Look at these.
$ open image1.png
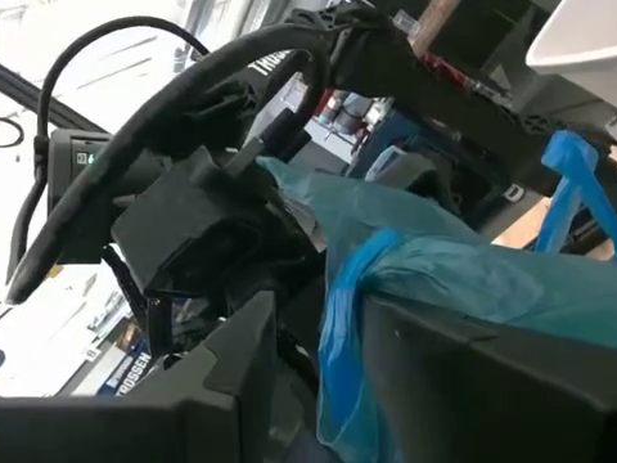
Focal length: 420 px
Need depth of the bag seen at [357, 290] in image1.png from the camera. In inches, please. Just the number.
4.0
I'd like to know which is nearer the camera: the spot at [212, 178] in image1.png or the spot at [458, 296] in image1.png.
spot at [458, 296] in image1.png
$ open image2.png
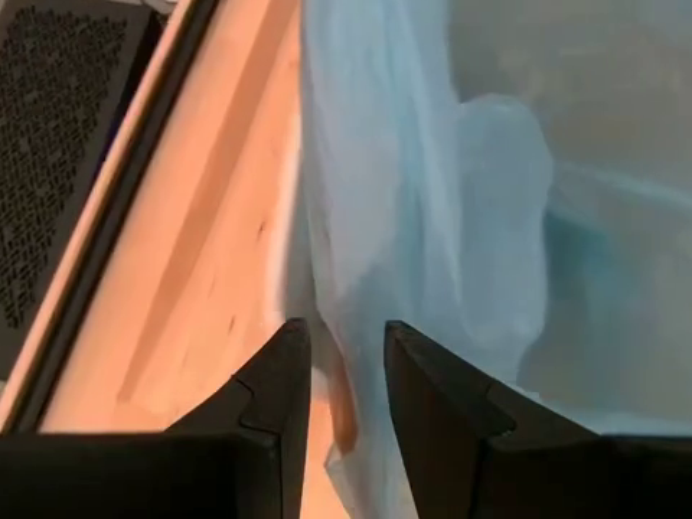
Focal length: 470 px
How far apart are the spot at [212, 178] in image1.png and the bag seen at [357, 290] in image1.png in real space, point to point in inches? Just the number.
3.3
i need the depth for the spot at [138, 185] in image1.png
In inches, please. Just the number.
8.5
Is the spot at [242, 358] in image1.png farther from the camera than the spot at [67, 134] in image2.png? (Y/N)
N
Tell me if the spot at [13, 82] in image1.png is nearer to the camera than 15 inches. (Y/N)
N
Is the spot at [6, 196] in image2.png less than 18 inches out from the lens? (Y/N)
N
